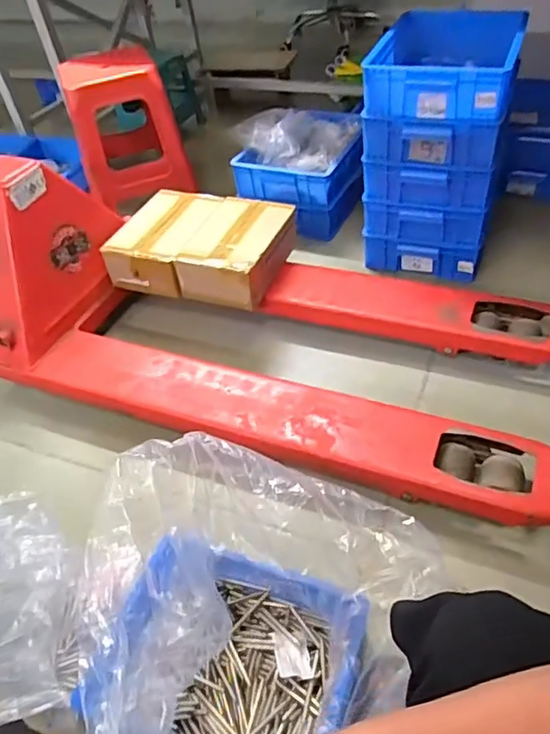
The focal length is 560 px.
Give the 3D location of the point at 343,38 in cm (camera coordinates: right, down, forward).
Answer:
(30.9, -149.0, 249.1)

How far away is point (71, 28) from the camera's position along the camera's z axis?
6.813 feet

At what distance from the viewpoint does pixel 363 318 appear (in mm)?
1295

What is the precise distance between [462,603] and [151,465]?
0.461m

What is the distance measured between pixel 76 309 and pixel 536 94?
156.7 centimetres

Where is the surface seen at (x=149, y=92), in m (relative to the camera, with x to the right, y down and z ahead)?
(-0.353, -0.772, 1.566)

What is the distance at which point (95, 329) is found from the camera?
1.389m

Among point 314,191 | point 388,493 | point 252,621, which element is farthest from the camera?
point 314,191

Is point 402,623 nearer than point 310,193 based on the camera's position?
Yes

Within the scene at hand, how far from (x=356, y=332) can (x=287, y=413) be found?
1.105 feet

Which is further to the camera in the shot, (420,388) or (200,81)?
(200,81)

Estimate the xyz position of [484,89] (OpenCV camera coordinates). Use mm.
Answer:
(413, -547, 1076)

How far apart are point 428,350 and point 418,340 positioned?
0.030 metres

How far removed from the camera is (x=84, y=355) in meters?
1.234

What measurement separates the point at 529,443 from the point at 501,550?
18.9cm

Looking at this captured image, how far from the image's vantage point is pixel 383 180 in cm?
129.6

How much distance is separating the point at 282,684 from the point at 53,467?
62.3 cm

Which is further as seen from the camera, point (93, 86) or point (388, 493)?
point (93, 86)

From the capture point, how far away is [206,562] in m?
0.822

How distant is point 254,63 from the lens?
239.5 cm

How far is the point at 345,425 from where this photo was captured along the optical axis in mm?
1035

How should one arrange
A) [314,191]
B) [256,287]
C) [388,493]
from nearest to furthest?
[388,493] → [256,287] → [314,191]

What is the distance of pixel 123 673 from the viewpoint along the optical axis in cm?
59.2
